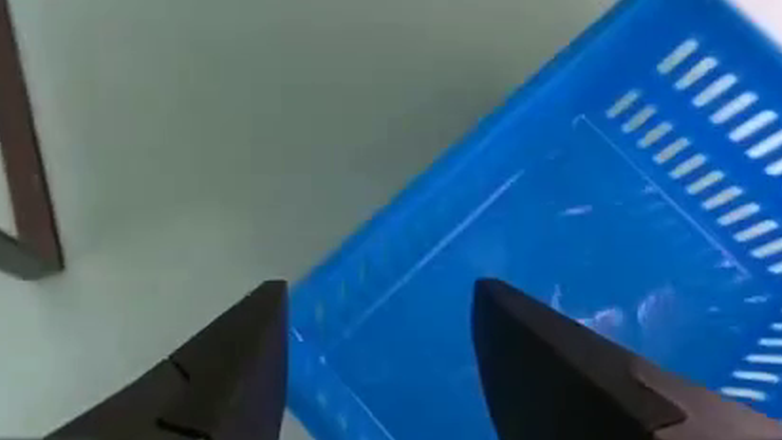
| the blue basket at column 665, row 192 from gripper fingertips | 138 millimetres |
